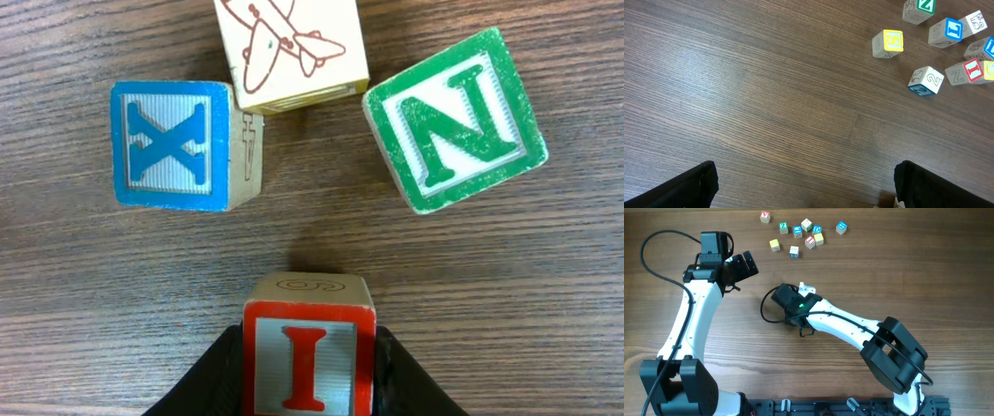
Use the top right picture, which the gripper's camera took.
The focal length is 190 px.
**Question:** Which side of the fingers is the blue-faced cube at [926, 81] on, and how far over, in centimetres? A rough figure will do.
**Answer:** 16 centimetres right.

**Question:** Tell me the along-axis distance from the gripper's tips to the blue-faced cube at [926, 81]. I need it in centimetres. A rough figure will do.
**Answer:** 18 centimetres along the approach axis.

